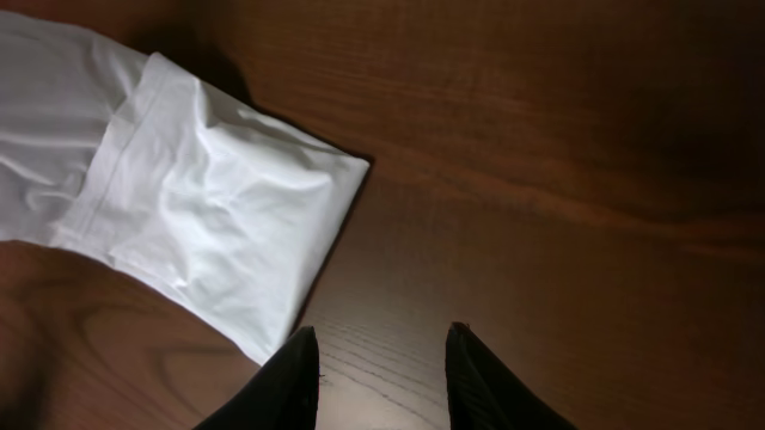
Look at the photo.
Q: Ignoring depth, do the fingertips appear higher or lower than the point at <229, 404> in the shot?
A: Higher.
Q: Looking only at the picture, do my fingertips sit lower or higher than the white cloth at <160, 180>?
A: Lower.
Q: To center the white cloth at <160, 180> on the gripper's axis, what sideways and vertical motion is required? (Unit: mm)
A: Left: 214 millimeters, then down: 55 millimeters.
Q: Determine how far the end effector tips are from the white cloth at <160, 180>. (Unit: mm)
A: Roughly 357 millimeters.
